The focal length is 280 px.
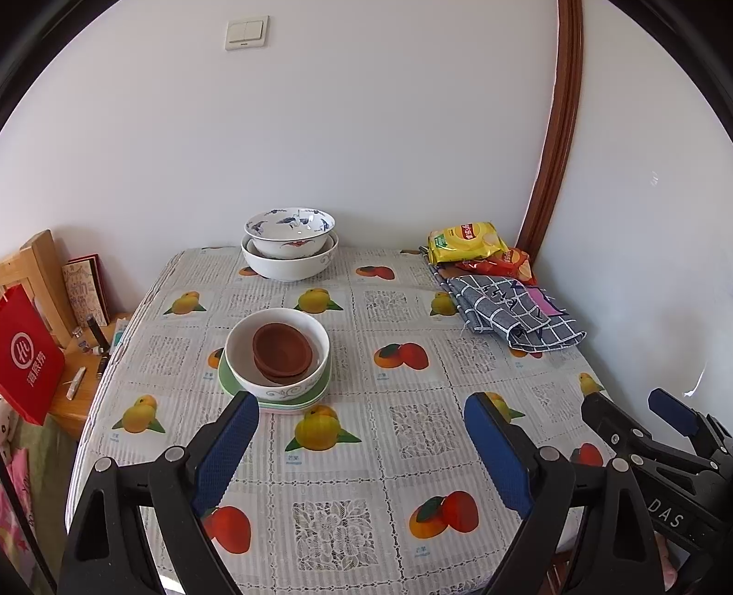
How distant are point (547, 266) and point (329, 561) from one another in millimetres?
862

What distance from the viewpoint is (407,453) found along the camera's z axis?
0.29 m

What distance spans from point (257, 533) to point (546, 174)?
96.4cm

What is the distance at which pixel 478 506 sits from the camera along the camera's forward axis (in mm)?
237

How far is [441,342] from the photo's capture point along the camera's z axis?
45.4 centimetres

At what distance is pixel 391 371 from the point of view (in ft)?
1.29

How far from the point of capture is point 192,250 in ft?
1.98

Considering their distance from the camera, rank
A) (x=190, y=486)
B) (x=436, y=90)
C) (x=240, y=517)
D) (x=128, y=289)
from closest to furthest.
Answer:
(x=190, y=486)
(x=240, y=517)
(x=436, y=90)
(x=128, y=289)

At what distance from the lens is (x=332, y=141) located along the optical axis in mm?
556

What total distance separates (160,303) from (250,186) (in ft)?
1.05

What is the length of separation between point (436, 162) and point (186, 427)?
718 millimetres

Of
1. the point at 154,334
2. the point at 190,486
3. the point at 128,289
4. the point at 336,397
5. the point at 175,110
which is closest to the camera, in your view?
the point at 190,486

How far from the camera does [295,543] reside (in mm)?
190

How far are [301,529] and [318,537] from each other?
19 millimetres

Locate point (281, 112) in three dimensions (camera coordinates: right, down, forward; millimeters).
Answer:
(-176, -397, 490)

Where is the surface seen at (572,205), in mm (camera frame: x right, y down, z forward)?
(567, -266, 602)

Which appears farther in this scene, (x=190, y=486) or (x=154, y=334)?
(x=154, y=334)

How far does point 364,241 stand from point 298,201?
0.20 m

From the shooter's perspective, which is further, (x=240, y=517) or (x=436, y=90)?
(x=436, y=90)

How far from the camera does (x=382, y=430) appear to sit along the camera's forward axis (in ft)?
1.03

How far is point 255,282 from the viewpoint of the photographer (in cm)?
52.4

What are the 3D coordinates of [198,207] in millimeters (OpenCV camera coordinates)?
(-396, -221, 565)

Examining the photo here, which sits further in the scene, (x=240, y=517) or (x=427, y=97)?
(x=427, y=97)
